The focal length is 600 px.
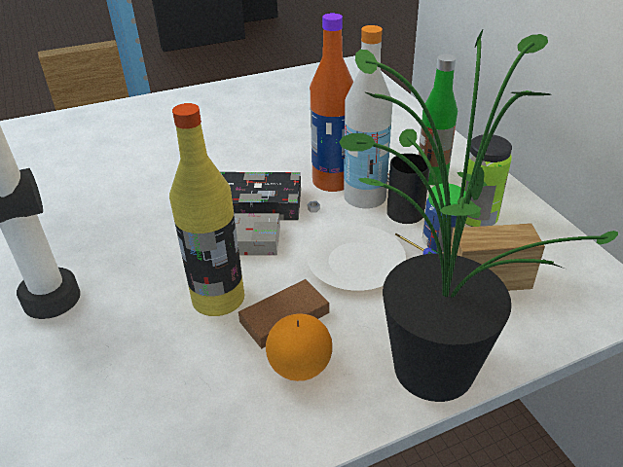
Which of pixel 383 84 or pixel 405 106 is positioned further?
pixel 383 84

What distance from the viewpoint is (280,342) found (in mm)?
714

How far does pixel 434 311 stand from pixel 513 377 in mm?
177

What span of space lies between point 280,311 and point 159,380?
0.584ft

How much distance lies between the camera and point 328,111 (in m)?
0.97

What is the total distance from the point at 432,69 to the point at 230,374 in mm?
1096

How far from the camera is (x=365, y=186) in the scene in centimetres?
100.1

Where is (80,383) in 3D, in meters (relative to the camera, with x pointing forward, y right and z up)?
(0.761, -0.289, -0.188)

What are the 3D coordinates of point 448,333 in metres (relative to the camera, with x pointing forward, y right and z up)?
(0.634, 0.147, -0.107)

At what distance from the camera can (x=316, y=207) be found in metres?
1.02

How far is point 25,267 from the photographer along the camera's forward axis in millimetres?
805

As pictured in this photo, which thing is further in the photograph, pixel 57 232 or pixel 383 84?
pixel 57 232

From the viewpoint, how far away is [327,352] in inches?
28.53

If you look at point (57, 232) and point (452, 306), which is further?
point (57, 232)

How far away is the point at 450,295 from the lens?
26.69 inches

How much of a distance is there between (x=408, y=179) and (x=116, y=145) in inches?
24.22

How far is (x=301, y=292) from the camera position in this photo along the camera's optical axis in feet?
2.77
